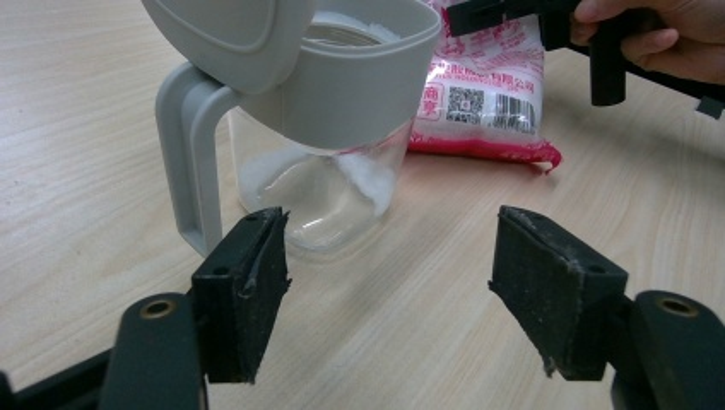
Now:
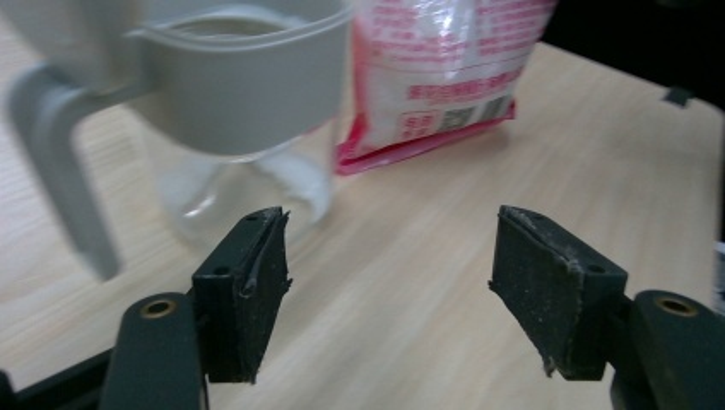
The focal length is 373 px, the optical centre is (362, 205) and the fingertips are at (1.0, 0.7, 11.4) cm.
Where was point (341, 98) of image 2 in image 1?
[417, 106]
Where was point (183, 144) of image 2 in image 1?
[279, 135]
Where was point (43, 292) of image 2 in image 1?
[145, 266]
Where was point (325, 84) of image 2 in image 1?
[410, 92]
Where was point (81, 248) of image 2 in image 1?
[192, 227]
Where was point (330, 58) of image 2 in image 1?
[414, 71]
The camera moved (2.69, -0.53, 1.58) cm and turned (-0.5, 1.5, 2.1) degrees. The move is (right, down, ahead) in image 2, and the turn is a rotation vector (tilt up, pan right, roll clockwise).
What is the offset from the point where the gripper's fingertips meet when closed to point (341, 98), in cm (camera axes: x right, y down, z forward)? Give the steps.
Match in image 1: (417, 106)
Lens distortion: small
Corrected for the turn = (417, 106) rotated by (0.5, -1.5, -2.1) degrees = (403, 101)
Disparity in x = 403 - 341 = 62 px
Pixels from centre = 403 - 362 = 41 px
Depth = (focal length × move right - pixels from centre × move ahead) / disparity = (373 × 2.69 - 41 × 1.58) / 62 = (1003.37 - 64.78) / 62 = 938.59 / 62 = 15.1 cm
Right of the camera = (x - centre x) × depth / focal length = (341 - 362) × 15.1 / 373 = -0.9 cm
Down from the camera = (y - centre y) × depth / focal length = (98 - 205) × 15.1 / 373 = -4.3 cm
From the fingertips = (right, down, depth) - fingertips = (-0.9, -4.3, 15.1) - (1.0, 0.7, 11.4) = (-1.9, -5.0, 3.7) cm
Between the fingers? no
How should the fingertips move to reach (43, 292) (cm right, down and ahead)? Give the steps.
Match in image 1: (145, 266)
Lens distortion: small
Corrected for the turn = (145, 266) rotated by (0.5, -1.5, -2.1) degrees = (134, 272)
Disparity in x = 134 - 43 = 91 px
Pixels from centre = 134 - 362 = -228 px
Depth = (focal length × move right - pixels from centre × move ahead) / disparity = (373 × 2.69 - (-228) × 1.58) / 91 = (1003.37 - (-360.24)) / 91 = 1363.61 / 91 = 15.0 cm
Right of the camera ≈ -13.0 cm
Down from the camera ≈ 3.5 cm
From the fingertips = (right, down, depth) - fingertips = (-13.0, 3.5, 15.0) - (1.0, 0.7, 11.4) = (-14.0, 2.8, 3.6) cm
Between the fingers? no
